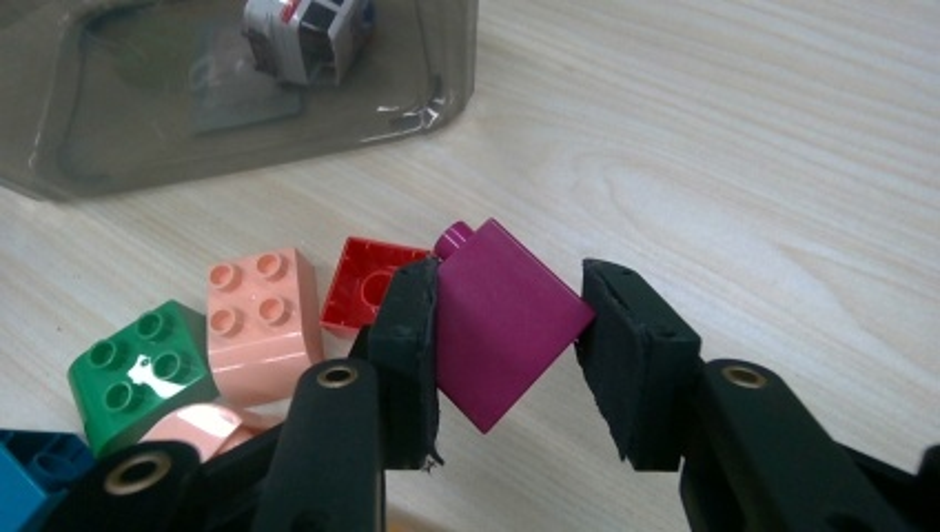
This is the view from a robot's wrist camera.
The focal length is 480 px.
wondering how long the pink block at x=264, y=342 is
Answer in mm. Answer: 50mm
